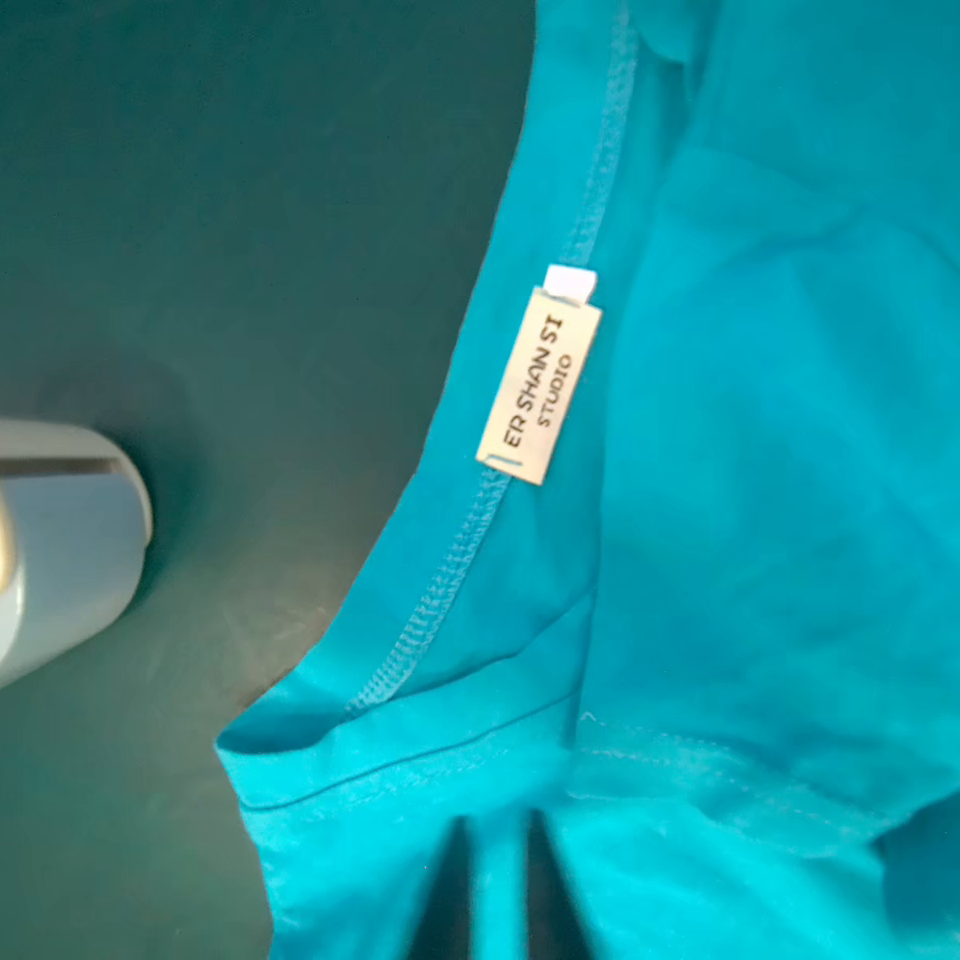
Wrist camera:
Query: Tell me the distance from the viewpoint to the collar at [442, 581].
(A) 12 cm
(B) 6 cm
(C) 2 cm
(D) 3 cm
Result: (A) 12 cm
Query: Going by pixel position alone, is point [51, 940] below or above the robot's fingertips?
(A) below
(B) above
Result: (A) below
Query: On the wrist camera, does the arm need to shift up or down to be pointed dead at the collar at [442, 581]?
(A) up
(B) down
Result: (A) up
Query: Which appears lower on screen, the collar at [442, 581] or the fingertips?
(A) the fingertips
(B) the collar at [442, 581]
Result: (A) the fingertips
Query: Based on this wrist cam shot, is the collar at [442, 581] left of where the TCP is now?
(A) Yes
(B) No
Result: (A) Yes
